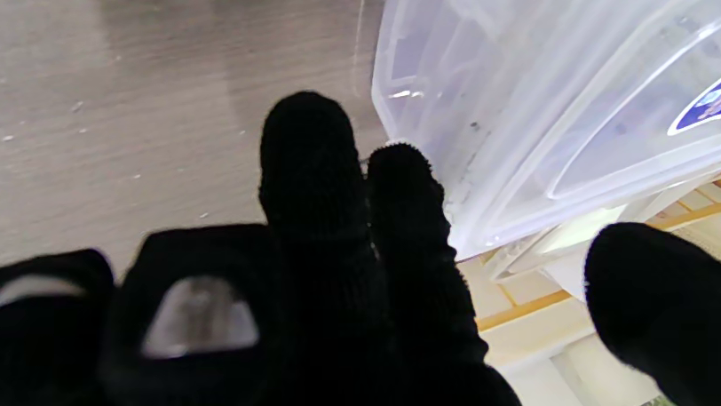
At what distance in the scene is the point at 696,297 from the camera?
72mm

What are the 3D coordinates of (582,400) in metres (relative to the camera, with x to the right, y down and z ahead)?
(0.191, 0.172, 0.441)

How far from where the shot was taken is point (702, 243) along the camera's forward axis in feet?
1.903

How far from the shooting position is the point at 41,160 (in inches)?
5.94

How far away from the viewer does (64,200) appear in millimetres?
173

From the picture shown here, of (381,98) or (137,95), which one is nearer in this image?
(137,95)

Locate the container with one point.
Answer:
(595,51)

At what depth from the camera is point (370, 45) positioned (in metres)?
0.177

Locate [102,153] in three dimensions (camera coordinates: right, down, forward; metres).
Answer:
(-0.090, -0.017, 0.161)

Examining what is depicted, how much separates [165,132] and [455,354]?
127mm

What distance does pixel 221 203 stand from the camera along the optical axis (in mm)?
221

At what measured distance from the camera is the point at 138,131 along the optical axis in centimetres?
16.0

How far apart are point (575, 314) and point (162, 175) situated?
440 millimetres

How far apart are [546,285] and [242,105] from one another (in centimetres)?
43.3

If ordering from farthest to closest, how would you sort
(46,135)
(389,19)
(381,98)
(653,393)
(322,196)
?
(653,393) > (381,98) > (389,19) > (46,135) > (322,196)

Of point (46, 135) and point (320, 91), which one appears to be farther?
point (320, 91)

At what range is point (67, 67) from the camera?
0.419 feet

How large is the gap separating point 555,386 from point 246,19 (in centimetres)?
42.8
